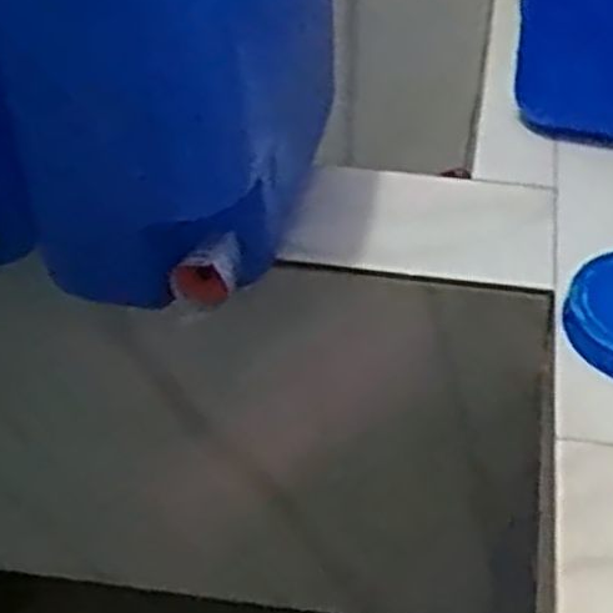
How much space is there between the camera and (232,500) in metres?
1.055

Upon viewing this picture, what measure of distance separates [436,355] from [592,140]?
9.91 inches

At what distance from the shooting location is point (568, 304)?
0.735m

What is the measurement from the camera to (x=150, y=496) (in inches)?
41.03

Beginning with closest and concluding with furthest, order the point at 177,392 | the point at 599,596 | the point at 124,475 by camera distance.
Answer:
the point at 599,596
the point at 177,392
the point at 124,475

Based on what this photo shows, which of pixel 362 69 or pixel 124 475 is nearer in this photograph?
pixel 124 475

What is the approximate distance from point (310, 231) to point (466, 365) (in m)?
0.175

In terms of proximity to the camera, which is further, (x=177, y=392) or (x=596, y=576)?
(x=177, y=392)

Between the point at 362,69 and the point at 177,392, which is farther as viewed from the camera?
the point at 362,69

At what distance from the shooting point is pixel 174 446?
98.0 cm

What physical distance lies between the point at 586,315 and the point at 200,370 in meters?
0.333

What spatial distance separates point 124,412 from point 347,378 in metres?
0.202

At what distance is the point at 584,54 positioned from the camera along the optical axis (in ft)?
2.917

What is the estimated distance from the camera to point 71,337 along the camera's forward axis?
0.836 m

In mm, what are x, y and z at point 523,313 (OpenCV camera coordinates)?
(173, 6, 792)

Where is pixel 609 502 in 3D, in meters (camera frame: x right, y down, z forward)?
(0.197, 0.127, 0.654)

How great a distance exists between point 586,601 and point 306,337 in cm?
33.3

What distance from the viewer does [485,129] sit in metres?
0.937

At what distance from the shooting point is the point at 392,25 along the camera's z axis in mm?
1255

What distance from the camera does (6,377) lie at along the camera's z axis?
909mm

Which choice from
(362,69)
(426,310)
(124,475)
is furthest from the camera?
(362,69)

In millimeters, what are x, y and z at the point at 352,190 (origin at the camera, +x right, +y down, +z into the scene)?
(40, -100, 860)

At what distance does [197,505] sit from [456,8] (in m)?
0.683
